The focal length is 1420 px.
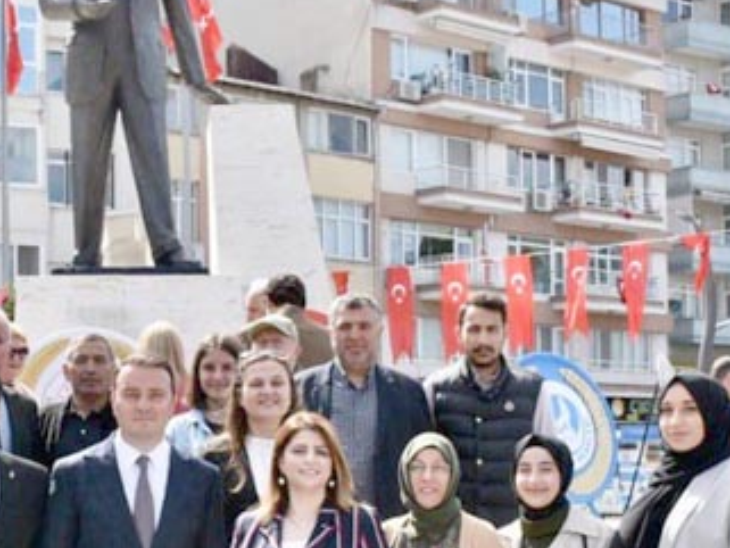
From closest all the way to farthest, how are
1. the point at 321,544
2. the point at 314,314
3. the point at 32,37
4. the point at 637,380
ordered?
the point at 321,544, the point at 314,314, the point at 32,37, the point at 637,380

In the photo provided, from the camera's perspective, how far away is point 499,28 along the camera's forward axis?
42461 millimetres

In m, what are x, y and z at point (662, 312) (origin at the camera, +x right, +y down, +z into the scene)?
(9.23, 1.28, 46.12)

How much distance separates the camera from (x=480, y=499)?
5838 mm

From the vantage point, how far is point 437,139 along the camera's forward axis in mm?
41421

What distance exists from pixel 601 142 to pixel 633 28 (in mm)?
4570

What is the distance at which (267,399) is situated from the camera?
517 cm

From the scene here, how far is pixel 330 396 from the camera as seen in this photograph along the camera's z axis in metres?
5.99

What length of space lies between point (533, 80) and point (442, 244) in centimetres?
667

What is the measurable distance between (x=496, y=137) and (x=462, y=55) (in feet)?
8.46

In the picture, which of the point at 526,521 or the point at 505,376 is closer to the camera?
the point at 526,521

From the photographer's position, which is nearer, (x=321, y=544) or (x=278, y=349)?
(x=321, y=544)

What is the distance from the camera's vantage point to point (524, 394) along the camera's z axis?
5.90 meters

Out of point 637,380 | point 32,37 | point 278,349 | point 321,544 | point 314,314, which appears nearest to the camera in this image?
point 321,544

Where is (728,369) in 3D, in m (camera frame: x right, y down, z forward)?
(2.19, 0.59, 8.95)

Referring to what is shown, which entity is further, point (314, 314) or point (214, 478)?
point (314, 314)

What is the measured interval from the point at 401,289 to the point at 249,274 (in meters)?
16.6

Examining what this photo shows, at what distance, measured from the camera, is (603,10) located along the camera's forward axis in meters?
46.7

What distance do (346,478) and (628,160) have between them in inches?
1706

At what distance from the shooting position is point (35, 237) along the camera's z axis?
31.0m

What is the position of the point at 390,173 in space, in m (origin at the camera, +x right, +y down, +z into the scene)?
(0.64, -2.72, 39.93)

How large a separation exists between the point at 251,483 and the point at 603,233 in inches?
1625

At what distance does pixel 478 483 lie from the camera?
5.85m
